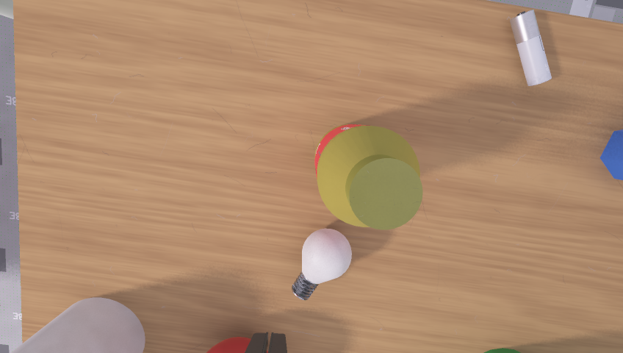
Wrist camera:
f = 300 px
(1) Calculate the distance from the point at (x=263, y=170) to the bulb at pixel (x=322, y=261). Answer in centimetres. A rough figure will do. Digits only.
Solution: 8
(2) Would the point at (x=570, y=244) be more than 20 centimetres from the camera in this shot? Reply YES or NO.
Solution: YES.
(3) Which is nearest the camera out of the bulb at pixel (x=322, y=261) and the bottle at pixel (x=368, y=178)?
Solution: bottle
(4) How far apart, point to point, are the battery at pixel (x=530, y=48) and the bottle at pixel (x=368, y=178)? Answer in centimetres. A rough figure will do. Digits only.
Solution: 18
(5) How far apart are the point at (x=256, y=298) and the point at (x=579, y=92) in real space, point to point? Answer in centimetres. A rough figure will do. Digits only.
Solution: 31
